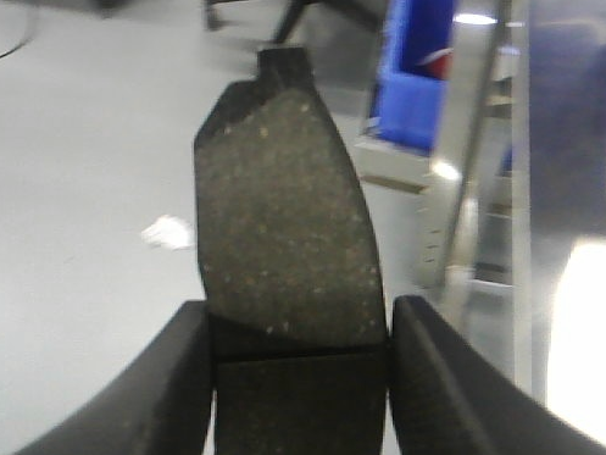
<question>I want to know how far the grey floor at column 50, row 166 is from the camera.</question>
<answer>Roughly 151.8 cm.</answer>
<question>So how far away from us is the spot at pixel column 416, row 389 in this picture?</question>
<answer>Roughly 10.4 cm.</answer>
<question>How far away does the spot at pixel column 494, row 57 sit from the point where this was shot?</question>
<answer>Roughly 74.2 cm.</answer>
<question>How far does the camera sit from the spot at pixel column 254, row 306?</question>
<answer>Roughly 12.1 cm.</answer>
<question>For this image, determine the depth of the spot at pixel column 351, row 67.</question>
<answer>Roughly 168.6 cm.</answer>
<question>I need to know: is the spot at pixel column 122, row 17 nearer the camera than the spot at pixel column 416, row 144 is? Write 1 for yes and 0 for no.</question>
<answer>0</answer>
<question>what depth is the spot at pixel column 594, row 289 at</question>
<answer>Roughly 36.6 cm.</answer>
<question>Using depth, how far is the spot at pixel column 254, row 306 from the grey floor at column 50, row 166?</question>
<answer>Roughly 154.1 cm.</answer>
